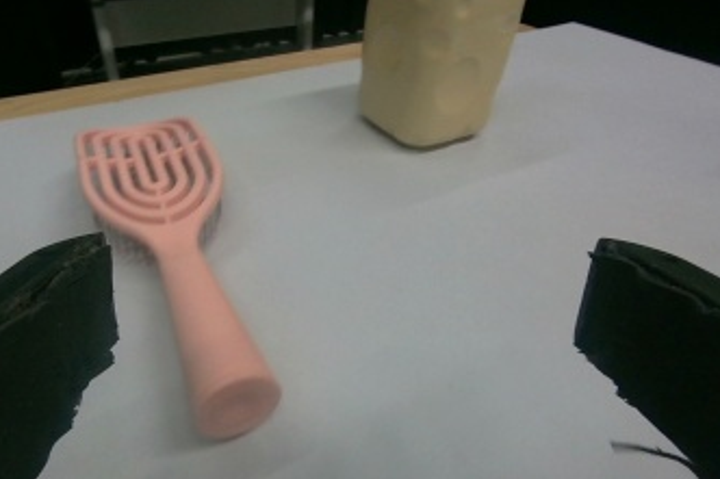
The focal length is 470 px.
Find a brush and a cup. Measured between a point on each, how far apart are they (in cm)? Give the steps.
Brush: pixel (168, 213), depth ≈ 23.0 cm
Cup: pixel (439, 50), depth ≈ 28.9 cm
Offset across the image ≈ 18.3 cm
Depth offset = 28.9 - 23.0 = 5.9 cm
Distance = sqrt(offset across the image^2 + depth offset^2) = sqrt(18.3^2 + 5.9^2) = 19.2 cm
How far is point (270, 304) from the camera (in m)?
0.22
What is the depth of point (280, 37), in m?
1.83
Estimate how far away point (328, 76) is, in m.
0.45
